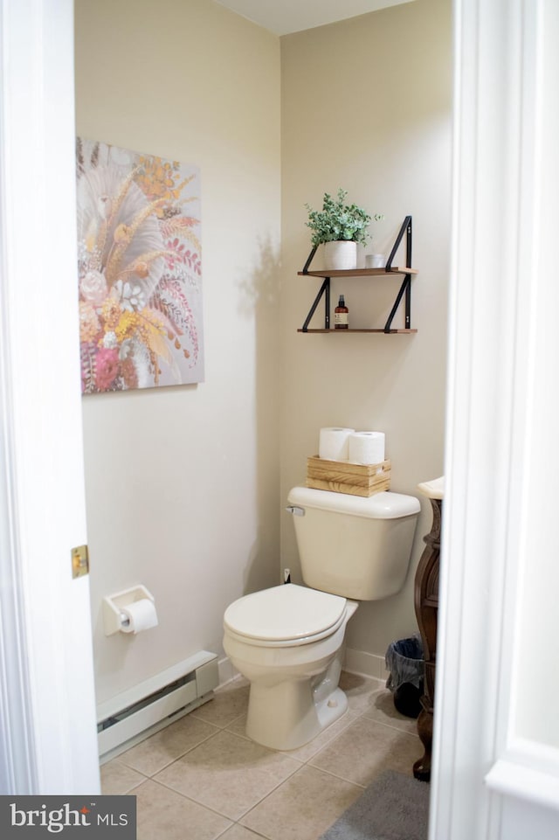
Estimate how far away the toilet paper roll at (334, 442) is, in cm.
276.0
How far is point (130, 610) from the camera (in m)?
2.336
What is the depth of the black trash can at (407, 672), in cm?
260.0
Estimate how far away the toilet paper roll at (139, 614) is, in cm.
232.0
